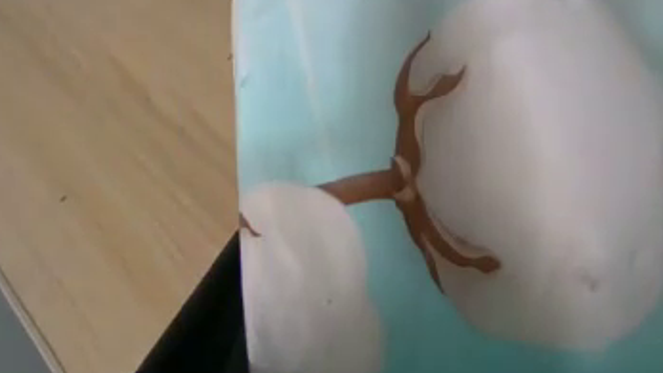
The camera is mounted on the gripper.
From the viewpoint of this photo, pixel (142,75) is 46.3cm away.
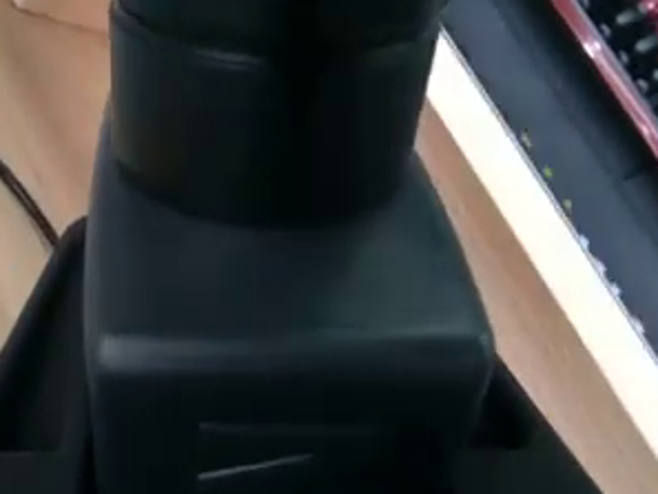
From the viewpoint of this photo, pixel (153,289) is 6.5cm away.
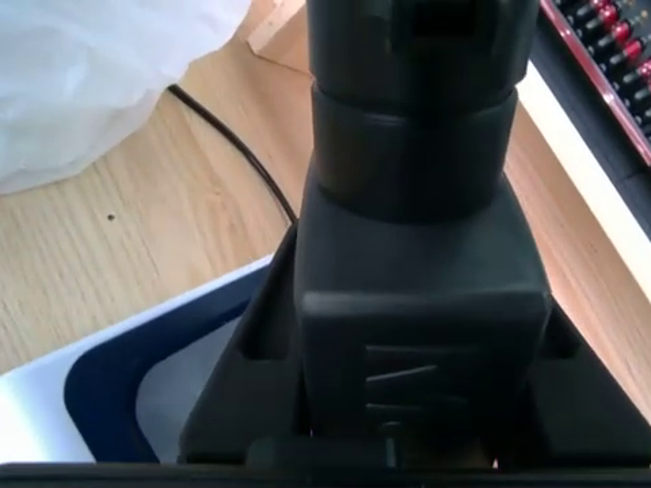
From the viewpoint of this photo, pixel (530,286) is 6.2cm away.
